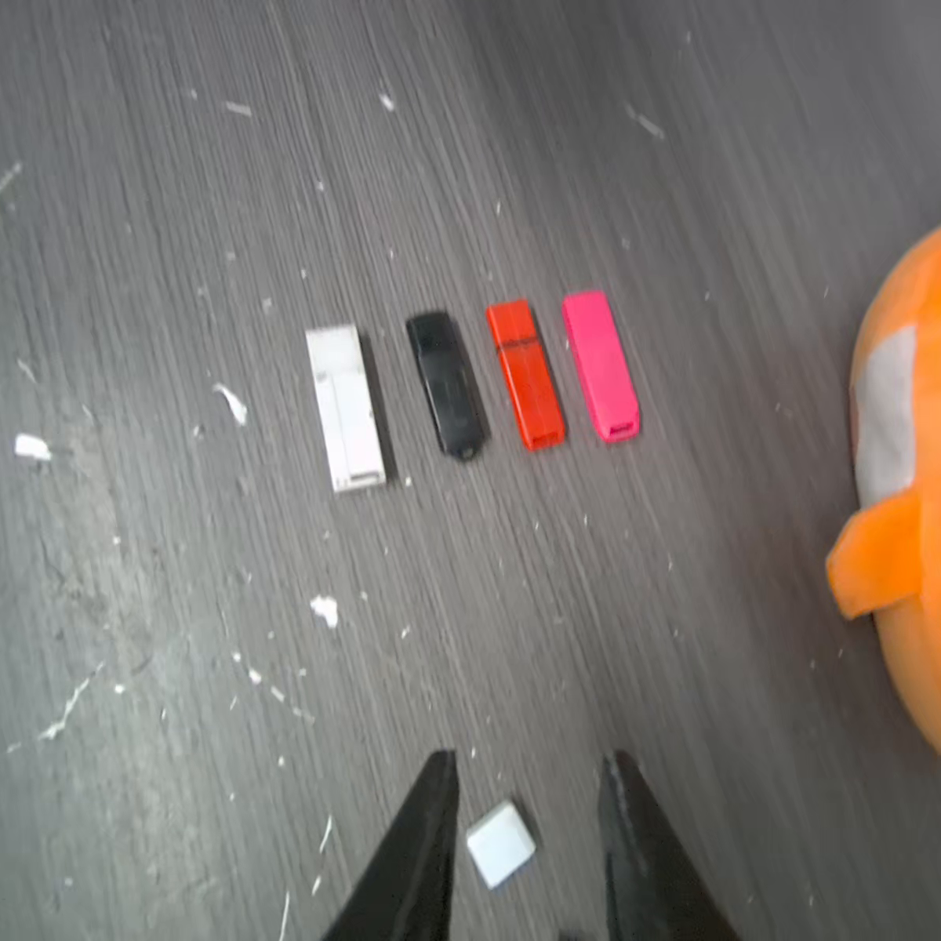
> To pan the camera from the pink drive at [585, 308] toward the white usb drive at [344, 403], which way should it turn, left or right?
left
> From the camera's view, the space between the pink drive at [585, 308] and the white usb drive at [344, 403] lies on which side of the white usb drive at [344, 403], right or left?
right
